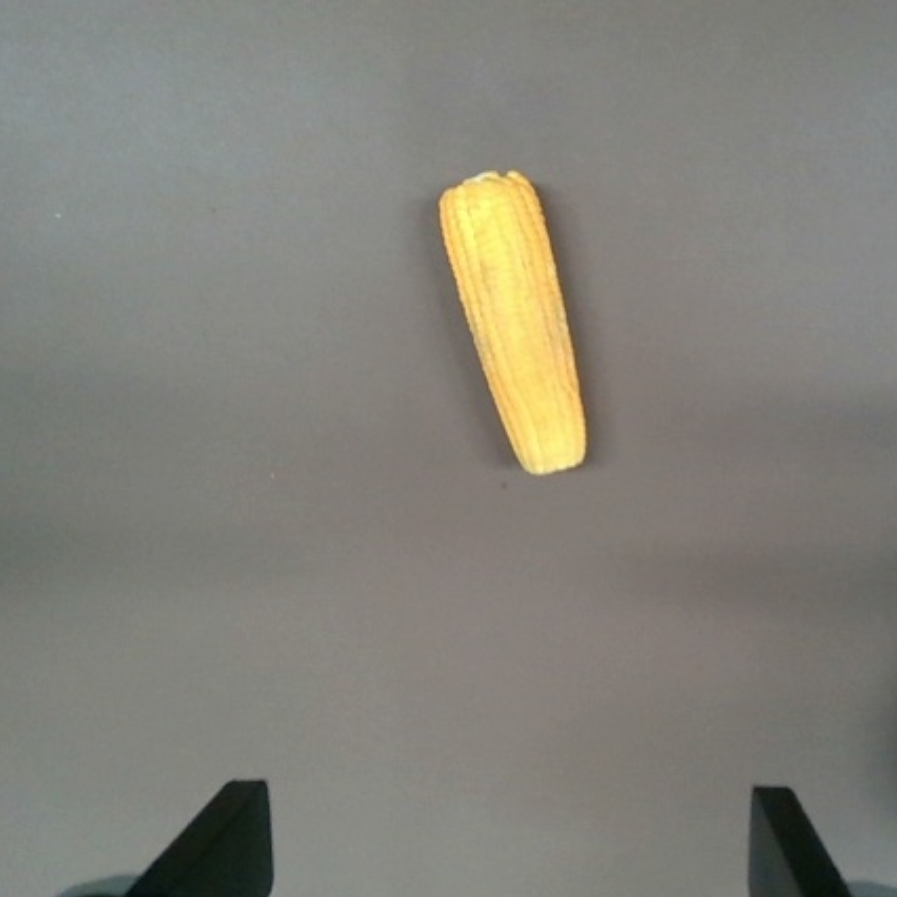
Q1. Okay, and how long is the corn, in inches?
A1. 5.9

Q2. Teleop here, how wide is the corn so I can set the jaws, in inches?
A2. 1.9

